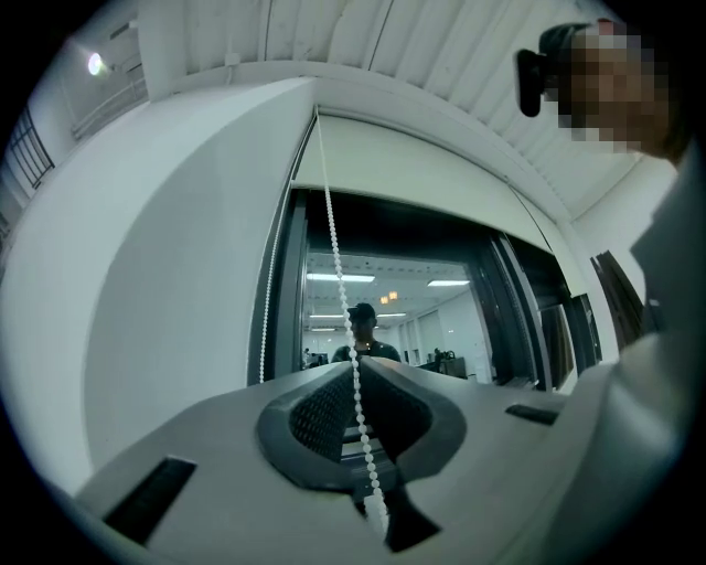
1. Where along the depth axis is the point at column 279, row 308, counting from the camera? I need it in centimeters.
Somewhere near 30 cm.
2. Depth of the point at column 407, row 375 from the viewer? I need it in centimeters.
The point at column 407, row 375 sits about 7 cm away.
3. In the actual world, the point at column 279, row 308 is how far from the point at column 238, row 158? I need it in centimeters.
That's roughly 25 cm.
